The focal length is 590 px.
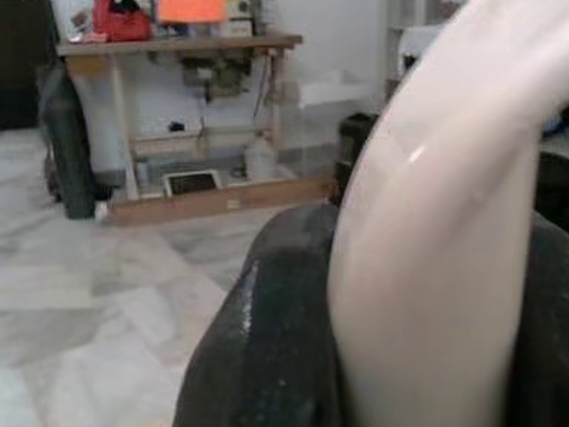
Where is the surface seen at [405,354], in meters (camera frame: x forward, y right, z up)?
(0.058, 0.012, -0.014)

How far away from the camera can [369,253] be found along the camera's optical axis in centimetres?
5.7

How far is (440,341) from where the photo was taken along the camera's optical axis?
0.189ft

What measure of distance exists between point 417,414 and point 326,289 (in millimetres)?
17

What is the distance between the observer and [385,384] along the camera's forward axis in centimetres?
6.0

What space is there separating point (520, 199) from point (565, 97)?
0.011 m

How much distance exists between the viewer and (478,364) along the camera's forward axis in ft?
0.195

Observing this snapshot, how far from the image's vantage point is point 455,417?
0.061 meters

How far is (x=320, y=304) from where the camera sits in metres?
0.064

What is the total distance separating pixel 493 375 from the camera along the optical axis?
6.1 centimetres

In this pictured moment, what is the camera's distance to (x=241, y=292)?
0.069 meters

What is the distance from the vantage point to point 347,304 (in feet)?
0.196

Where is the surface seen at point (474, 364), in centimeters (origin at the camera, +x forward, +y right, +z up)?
(5.9, 2.0, -1.6)

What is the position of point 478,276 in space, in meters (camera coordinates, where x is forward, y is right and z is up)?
(0.056, 0.019, -0.006)

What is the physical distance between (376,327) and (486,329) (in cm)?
1.1
